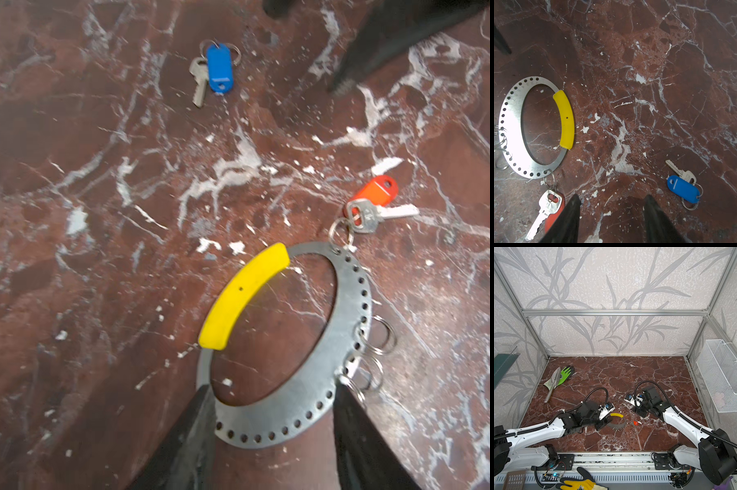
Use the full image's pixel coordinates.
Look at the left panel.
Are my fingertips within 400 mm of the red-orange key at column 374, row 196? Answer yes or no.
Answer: Yes.
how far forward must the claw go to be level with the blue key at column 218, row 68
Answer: 227 mm.
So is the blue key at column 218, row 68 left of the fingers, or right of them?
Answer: Left.
